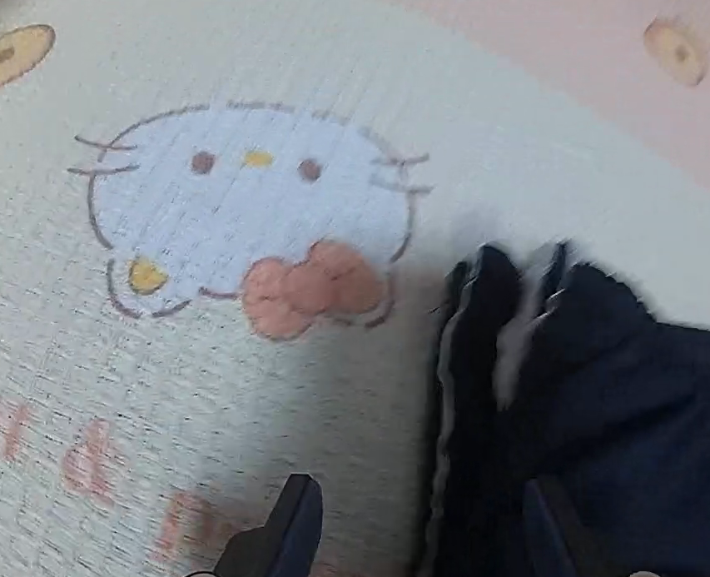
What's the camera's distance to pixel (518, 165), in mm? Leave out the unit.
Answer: 285
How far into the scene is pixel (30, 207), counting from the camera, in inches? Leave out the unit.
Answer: 8
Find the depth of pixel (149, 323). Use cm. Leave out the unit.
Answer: 20
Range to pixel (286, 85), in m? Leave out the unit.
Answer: 0.27
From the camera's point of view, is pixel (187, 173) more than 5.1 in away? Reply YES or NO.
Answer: YES.
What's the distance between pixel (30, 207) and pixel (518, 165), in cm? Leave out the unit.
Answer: 26
